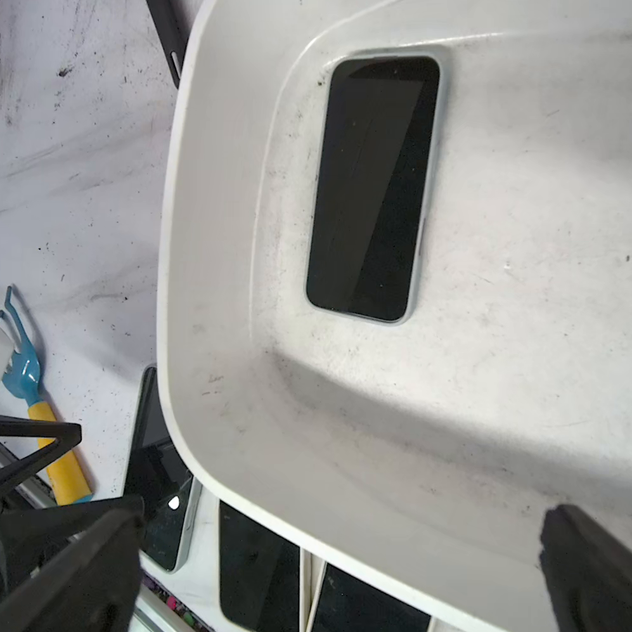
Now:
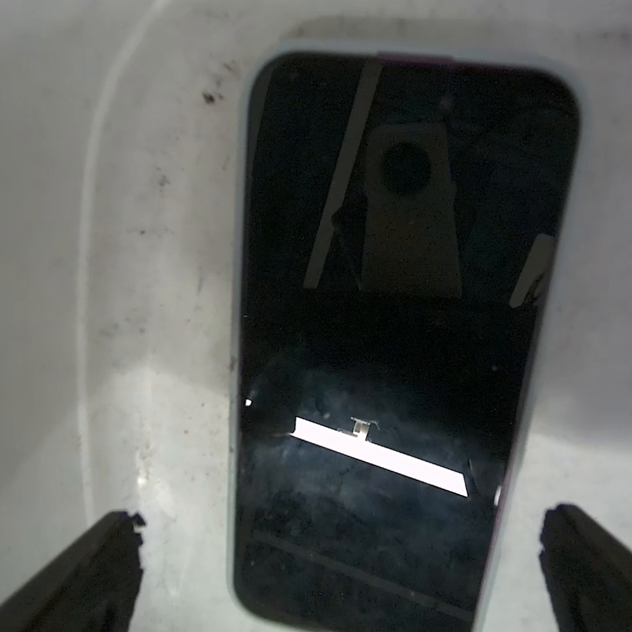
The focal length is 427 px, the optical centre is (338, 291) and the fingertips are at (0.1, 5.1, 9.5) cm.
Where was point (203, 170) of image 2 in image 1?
[315, 109]
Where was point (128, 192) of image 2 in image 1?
[287, 118]
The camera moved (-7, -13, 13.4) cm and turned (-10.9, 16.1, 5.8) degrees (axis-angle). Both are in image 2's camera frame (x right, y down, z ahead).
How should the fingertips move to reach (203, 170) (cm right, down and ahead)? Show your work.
Match in image 1: (315, 109)
Lens distortion: small, but non-square pixels can throw off triangulation
Depth by eye ≈ 11.0 cm
Right of the camera ≈ -3.5 cm
Down from the camera ≈ -2.9 cm
From the fingertips = (right, down, depth) - fingertips = (-3.5, -2.9, 11.0) - (0.1, 5.1, 9.5) = (-3.6, -8.0, 1.5) cm
Would closing now pinch that exact spot? no
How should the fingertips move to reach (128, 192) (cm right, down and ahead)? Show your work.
Match in image 1: (287, 118)
Lens distortion: small, but non-square pixels can throw off triangulation
Depth by eye ≈ 11.4 cm
Right of the camera = (x - centre x) × depth / focal length = (128 - 338) × 11.4 / 427 = -5.6 cm
Down from the camera = (y - centre y) × depth / focal length = (192 - 291) × 11.4 / 427 = -2.6 cm
From the fingertips = (right, down, depth) - fingertips = (-5.6, -2.6, 11.4) - (0.1, 5.1, 9.5) = (-5.7, -7.7, 1.9) cm
Would closing now pinch that exact spot? no
